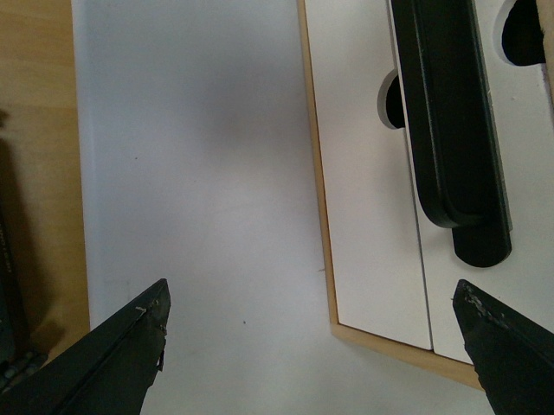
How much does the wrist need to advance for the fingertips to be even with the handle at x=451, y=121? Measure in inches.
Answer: 3.5 inches
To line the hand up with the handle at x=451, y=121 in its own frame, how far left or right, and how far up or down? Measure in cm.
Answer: 7.6 centimeters right; 2.5 centimeters up
